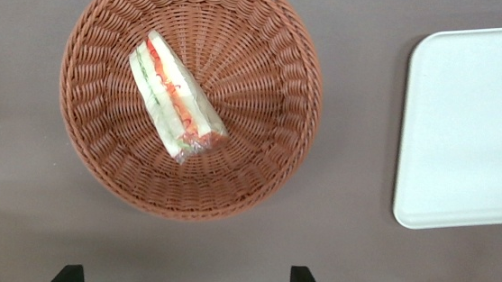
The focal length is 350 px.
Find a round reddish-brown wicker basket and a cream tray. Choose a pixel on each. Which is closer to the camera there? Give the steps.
Round reddish-brown wicker basket: at (286, 45), depth ≈ 38.5 cm
Cream tray: at (458, 127), depth ≈ 45.5 cm
Compare the depths: 38.5 < 45.5
Closer: round reddish-brown wicker basket
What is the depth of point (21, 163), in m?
0.467
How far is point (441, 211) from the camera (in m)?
0.495
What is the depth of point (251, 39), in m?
0.406
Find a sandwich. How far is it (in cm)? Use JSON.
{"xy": [173, 99], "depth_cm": 34.0}
